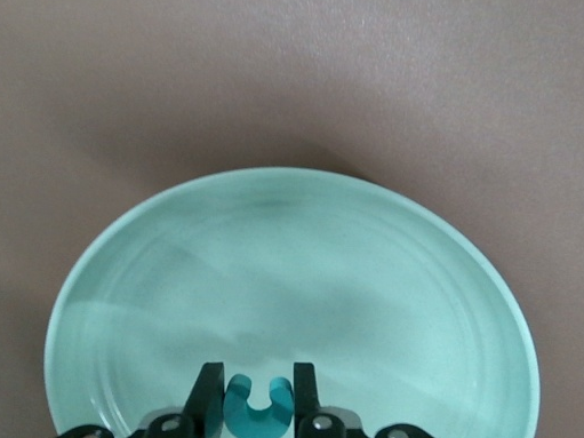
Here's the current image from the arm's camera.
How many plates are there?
Just one
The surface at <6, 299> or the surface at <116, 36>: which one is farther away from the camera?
the surface at <6, 299>
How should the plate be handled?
Grip it gently by the rim and keep it level when lifting.
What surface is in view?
It's a plain brownish surface.
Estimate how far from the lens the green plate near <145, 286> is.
7.3 inches
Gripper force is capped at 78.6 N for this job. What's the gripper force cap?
The gripper force cap is 78.6 N.
